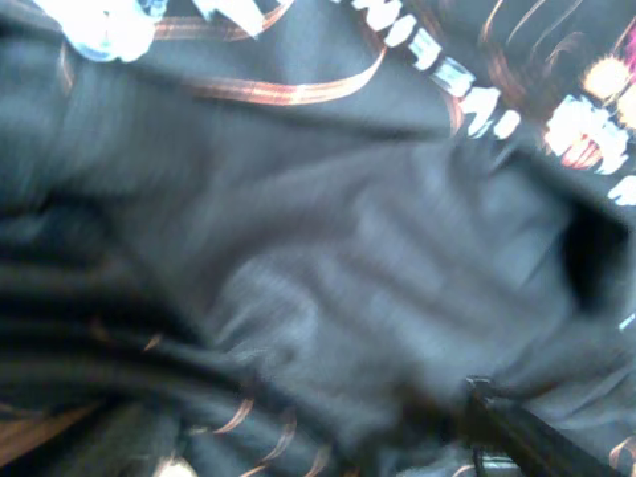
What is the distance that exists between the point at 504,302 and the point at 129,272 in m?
0.126

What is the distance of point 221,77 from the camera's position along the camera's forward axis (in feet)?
0.343

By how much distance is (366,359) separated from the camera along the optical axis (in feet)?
0.418

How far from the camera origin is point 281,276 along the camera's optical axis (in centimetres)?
11.5

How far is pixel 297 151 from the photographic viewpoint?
0.392 feet

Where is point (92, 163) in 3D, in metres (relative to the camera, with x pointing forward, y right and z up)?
(0.093, -0.049, 0.016)

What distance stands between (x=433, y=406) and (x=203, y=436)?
72 mm

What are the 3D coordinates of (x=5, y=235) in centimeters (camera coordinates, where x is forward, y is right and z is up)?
(8.6, -6.3, 0.1)

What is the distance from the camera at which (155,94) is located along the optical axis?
3.95 inches

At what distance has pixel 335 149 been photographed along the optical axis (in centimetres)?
12.5

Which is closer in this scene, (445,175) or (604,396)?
(445,175)

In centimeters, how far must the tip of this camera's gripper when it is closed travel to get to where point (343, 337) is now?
3.1

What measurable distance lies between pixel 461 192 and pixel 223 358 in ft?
0.314

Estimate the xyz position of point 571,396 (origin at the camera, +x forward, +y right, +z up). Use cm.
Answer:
(16.5, 9.9, -6.2)

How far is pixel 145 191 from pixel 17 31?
3.9 cm

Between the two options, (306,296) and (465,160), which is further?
(465,160)

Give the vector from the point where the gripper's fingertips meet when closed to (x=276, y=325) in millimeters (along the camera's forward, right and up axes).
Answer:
(18, -10, 11)

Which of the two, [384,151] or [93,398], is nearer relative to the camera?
[93,398]

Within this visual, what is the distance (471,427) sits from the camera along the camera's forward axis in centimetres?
8.6

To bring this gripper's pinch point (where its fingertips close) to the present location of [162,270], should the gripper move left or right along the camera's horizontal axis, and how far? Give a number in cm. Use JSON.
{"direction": "left", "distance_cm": 3.5}

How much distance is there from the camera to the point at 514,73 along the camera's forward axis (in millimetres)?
159

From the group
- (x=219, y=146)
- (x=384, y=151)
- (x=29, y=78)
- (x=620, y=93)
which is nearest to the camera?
(x=29, y=78)

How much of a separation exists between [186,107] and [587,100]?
16.7cm

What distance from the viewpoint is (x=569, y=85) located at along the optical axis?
17.5 cm

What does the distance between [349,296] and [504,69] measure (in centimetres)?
10.3

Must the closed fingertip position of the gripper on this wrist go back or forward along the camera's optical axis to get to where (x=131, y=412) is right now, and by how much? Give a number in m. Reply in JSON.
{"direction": "back", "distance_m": 0.022}

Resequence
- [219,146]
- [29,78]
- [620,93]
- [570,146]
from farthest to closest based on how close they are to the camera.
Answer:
1. [620,93]
2. [570,146]
3. [219,146]
4. [29,78]
